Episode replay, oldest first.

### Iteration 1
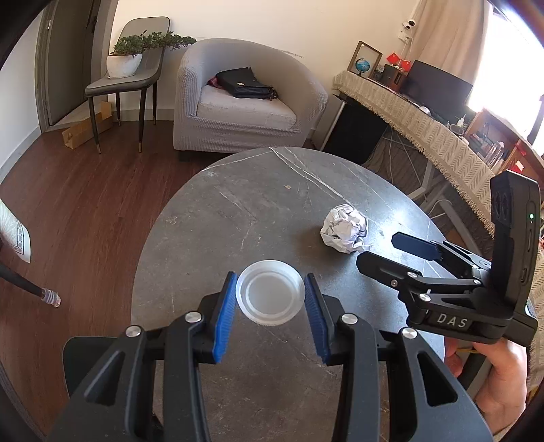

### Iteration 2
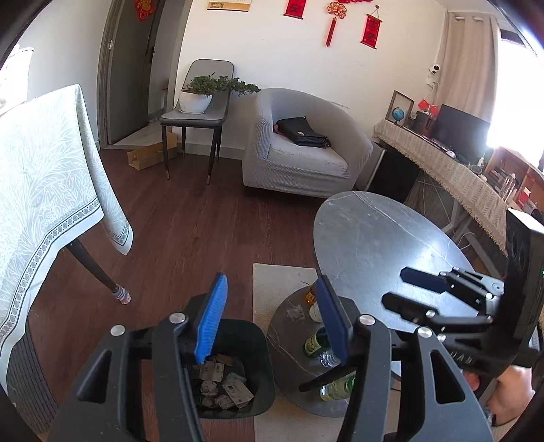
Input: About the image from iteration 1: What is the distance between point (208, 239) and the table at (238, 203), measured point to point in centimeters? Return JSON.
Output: {"result_cm": 5.3}
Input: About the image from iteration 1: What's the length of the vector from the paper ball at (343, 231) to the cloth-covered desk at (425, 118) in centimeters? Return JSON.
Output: {"result_cm": 98.9}
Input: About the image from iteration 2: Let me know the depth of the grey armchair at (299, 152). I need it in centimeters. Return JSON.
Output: {"result_cm": 108.6}
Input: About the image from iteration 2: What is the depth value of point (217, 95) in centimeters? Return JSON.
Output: {"result_cm": 123.4}
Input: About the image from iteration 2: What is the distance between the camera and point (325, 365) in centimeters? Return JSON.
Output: {"result_cm": 49.0}
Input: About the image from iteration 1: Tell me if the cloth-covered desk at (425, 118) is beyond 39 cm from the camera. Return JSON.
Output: {"result": true}
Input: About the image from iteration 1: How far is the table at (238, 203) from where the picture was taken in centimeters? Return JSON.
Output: {"result_cm": 20.5}
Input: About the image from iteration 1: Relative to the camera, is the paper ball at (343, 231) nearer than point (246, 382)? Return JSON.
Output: {"result": false}
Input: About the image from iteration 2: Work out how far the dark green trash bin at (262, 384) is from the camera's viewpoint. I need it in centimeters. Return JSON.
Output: {"result_cm": 39.1}
